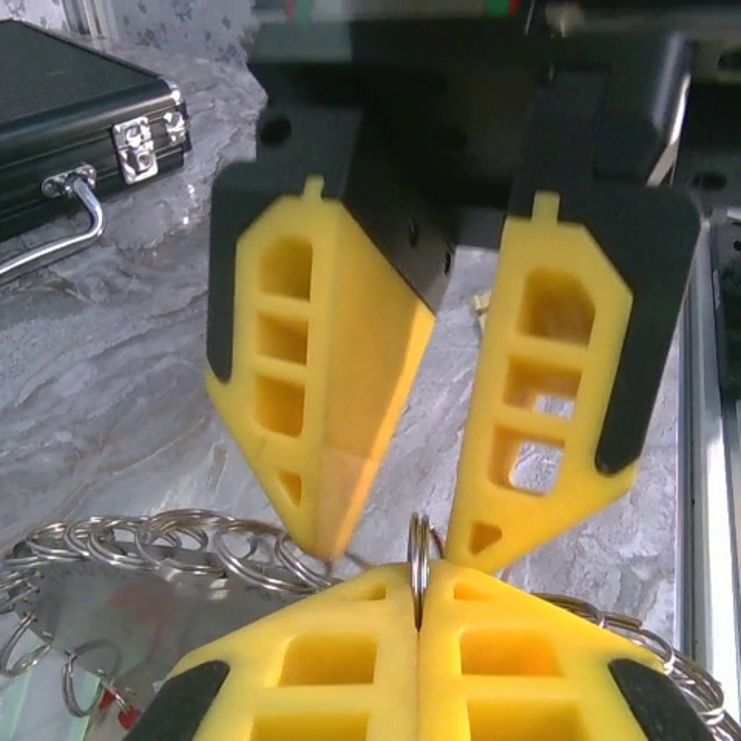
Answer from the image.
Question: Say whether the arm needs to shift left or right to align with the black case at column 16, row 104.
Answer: left

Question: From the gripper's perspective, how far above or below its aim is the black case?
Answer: up: 2.4 in

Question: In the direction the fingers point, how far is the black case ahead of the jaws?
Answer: 13.0 in

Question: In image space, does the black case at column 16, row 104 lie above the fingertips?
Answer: yes

